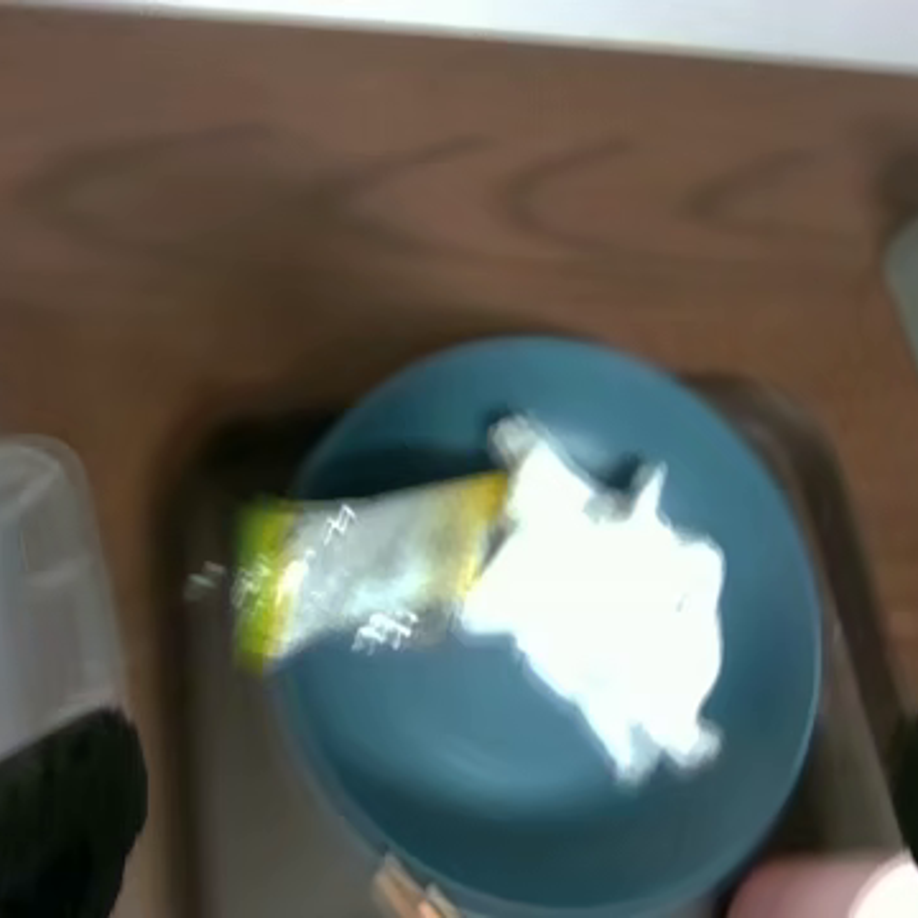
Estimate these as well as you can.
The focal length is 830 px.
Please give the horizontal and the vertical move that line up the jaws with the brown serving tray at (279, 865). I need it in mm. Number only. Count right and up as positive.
(-78, -172)
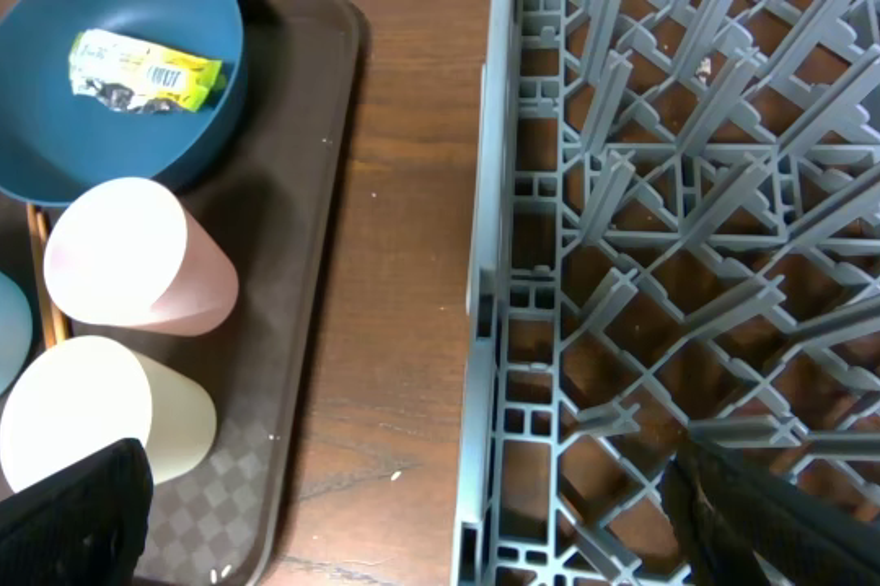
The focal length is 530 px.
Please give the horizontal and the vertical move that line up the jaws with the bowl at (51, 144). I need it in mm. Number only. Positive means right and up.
(-255, 10)
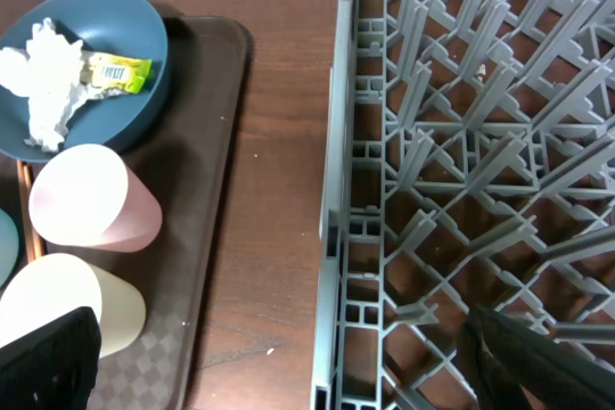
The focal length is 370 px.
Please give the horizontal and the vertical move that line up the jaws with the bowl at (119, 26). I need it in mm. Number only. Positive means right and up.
(-167, 80)
